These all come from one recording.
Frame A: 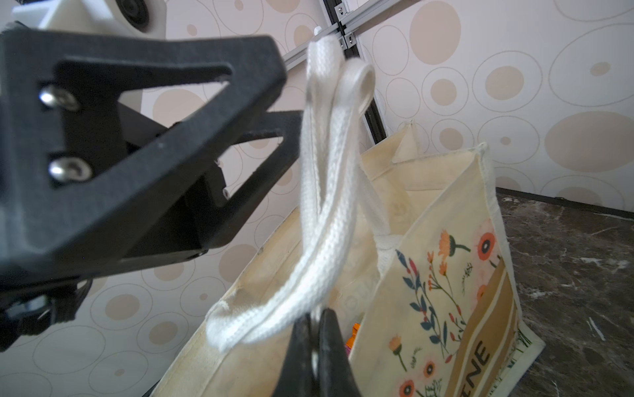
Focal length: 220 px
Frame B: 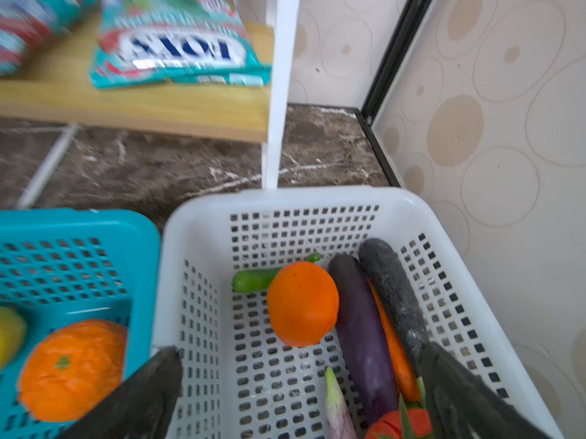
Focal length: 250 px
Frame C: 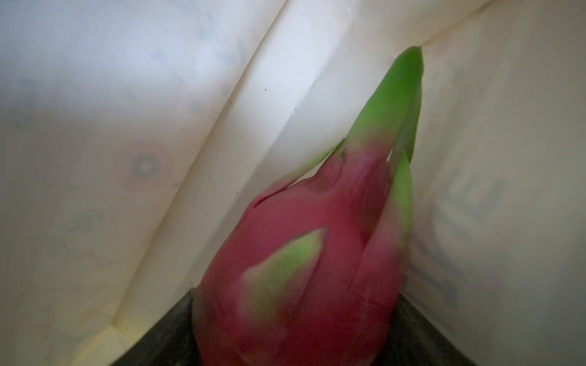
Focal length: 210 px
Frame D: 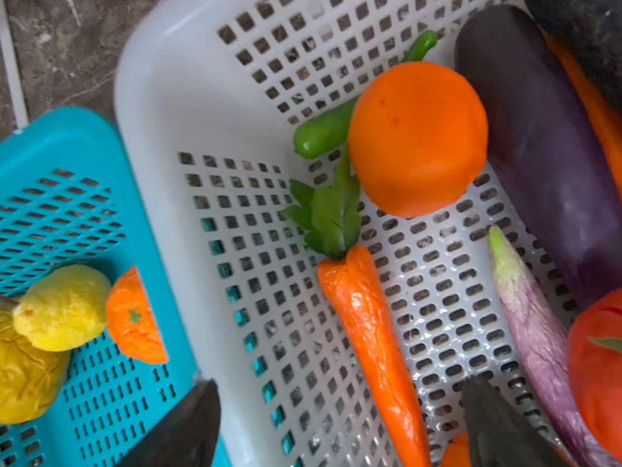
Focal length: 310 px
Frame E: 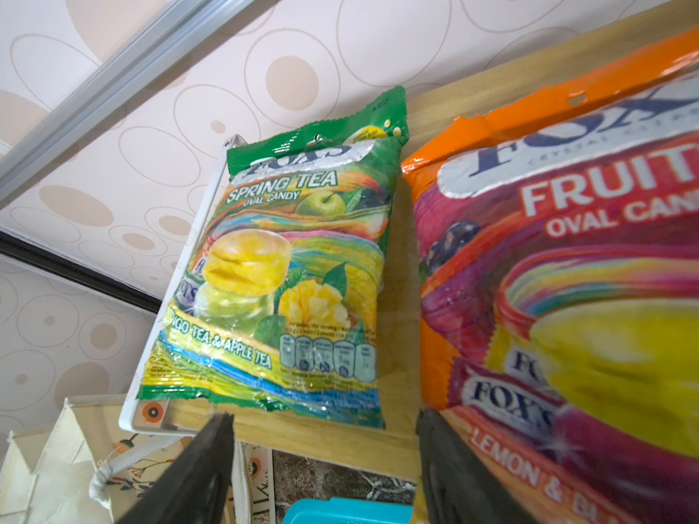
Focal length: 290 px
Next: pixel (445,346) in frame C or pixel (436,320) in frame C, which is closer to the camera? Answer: pixel (445,346) in frame C
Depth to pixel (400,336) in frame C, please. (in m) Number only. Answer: 0.076
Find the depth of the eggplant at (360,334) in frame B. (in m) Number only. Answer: 0.238
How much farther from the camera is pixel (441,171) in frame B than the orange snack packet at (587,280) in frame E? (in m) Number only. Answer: 0.338
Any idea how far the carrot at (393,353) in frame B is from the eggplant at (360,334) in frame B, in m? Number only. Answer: 0.040
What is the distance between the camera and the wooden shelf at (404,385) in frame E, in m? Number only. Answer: 0.121
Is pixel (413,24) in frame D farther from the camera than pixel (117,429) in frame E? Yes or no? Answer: No
